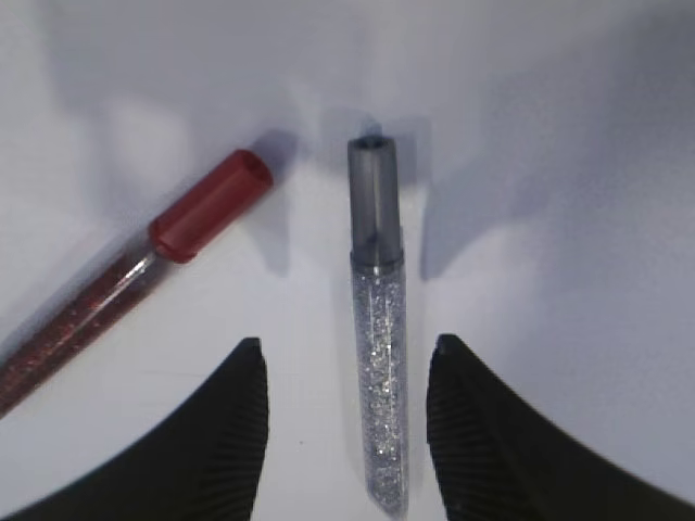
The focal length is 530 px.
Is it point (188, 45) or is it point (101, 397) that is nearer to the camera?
point (188, 45)

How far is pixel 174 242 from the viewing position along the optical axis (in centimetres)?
13.1

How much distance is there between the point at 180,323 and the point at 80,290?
0.093ft

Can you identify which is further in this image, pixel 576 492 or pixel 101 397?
pixel 101 397

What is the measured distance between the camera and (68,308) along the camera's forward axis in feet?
0.478

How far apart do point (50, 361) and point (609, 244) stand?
15.6 centimetres

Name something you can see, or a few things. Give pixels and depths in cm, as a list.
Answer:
- silver glitter glue tube [377, 359]: 14.7 cm

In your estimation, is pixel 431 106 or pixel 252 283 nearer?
pixel 431 106

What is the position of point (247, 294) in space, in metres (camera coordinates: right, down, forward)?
(-0.029, 0.016, 0.151)

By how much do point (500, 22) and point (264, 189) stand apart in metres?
0.065

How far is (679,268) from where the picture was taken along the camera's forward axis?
140 mm

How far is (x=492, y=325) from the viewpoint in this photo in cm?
15.2

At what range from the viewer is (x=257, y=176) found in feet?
0.415

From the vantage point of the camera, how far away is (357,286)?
140 millimetres

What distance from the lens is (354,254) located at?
0.446 ft

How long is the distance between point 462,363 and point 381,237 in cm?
3.9

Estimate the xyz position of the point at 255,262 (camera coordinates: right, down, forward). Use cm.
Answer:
(-2.6, 0.6, 14.6)

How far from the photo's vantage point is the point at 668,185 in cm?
13.0
